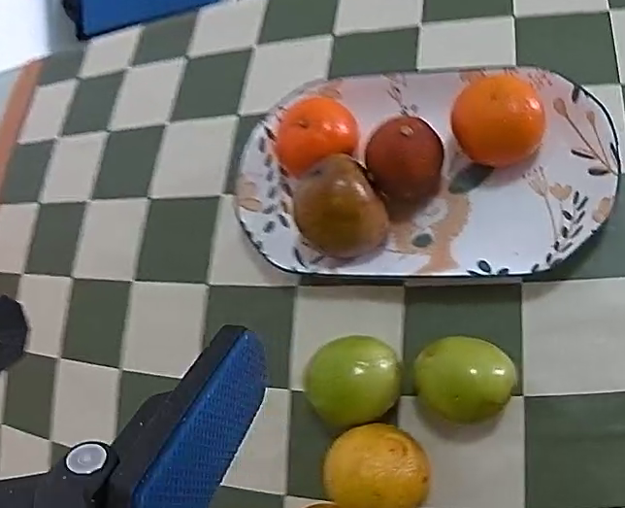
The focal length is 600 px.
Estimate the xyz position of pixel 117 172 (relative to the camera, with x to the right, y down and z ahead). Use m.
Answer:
(-0.191, -0.071, 0.555)

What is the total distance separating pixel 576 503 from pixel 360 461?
134 mm

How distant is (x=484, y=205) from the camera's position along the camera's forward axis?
39.5 centimetres

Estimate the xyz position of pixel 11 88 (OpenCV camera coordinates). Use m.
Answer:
(-0.408, -0.190, 0.694)

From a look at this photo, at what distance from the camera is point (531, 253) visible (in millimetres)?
364

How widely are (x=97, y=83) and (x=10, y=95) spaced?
174 millimetres

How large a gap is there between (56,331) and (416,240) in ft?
1.143

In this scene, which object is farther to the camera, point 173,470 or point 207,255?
point 207,255

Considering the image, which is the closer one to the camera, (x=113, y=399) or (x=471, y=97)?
(x=471, y=97)

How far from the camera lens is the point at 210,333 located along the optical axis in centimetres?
45.8

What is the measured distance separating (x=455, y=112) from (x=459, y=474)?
23.8 cm

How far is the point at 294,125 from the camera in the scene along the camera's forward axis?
41.9 cm

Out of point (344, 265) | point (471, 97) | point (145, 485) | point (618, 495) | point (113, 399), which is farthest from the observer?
point (113, 399)

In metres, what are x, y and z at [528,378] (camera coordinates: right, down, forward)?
(0.132, 0.081, 0.355)

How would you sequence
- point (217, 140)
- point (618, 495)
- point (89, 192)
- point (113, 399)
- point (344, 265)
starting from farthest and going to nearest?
point (89, 192), point (217, 140), point (113, 399), point (344, 265), point (618, 495)

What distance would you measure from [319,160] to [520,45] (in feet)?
0.614

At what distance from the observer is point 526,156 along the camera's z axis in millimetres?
373

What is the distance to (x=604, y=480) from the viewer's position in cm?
31.7

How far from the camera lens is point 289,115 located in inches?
16.76

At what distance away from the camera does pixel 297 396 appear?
1.362ft

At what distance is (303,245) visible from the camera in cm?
43.7

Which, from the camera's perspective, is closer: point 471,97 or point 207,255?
point 471,97
